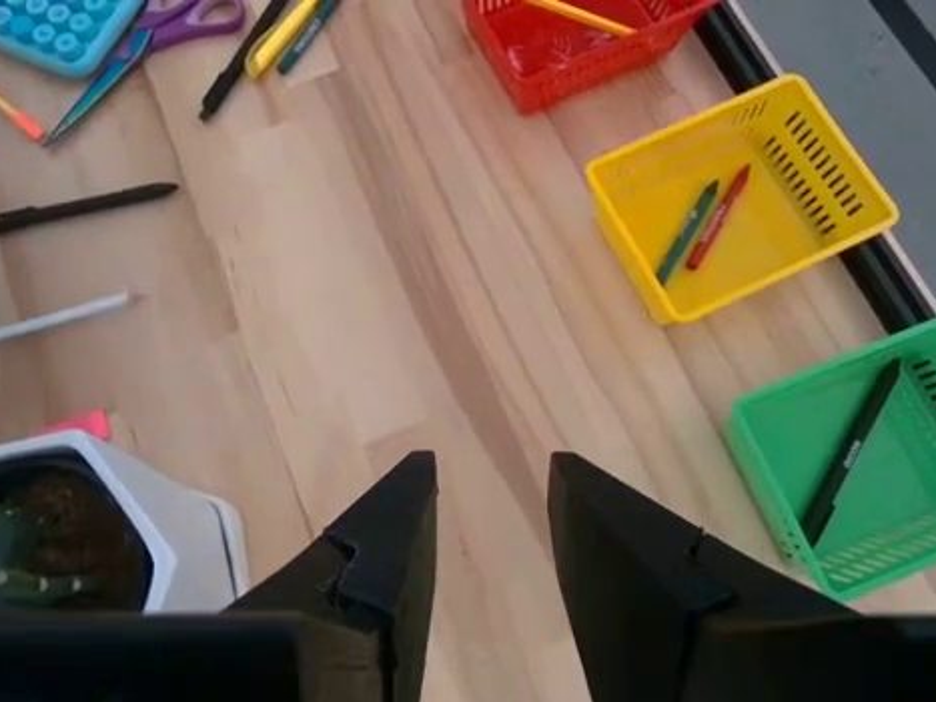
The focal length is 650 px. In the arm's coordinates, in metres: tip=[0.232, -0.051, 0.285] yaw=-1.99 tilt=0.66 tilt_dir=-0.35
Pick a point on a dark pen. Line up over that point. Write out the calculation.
Dark pen: pixel (850, 452)
Spot straight below the gripper: (482, 539)
Error right in the picture ~ 0.223 m
Error up in the picture ~ 0.051 m
Picture right, in the arm's axes = (cos(yaw), sin(yaw)) = (cos(-1.99), sin(-1.99)) = (-0.407, -0.913)
Picture up, in the arm's axes = (-sin(yaw), cos(yaw)) = (0.913, -0.407)
Move = error right * picture right + error up * picture up = 0.223 * (-0.407, -0.913) + 0.051 * (0.913, -0.407) = (-0.044, -0.224) m
Target = tip + move = (0.232, -0.051) + (-0.044, -0.224) = (0.188, -0.275) m
Length of the move = sqrt((-0.044)**2 + (-0.224)**2) = 0.228 m
Lined up before the move (within 0.02 m)? 0.228 >= 0.02, so no
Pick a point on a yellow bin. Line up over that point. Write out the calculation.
Yellow bin: pixel (744, 191)
Spot straight below the gripper: (482, 539)
Error right in the picture ~ 0.182 m
Error up in the picture ~ 0.230 m
Picture right, in the arm's axes = (cos(yaw), sin(yaw)) = (cos(-1.99), sin(-1.99)) = (-0.407, -0.913)
Picture up, in the arm's axes = (-sin(yaw), cos(yaw)) = (0.913, -0.407)
Move = error right * picture right + error up * picture up = 0.182 * (-0.407, -0.913) + 0.230 * (0.913, -0.407) = (0.136, -0.260) m
Target = tip + move = (0.232, -0.051) + (0.136, -0.260) = (0.368, -0.311) m
Length of the move = sqrt(0.136**2 + (-0.260)**2) = 0.293 m
Lined up before the move (within 0.02 m)? 0.293 >= 0.02, so no
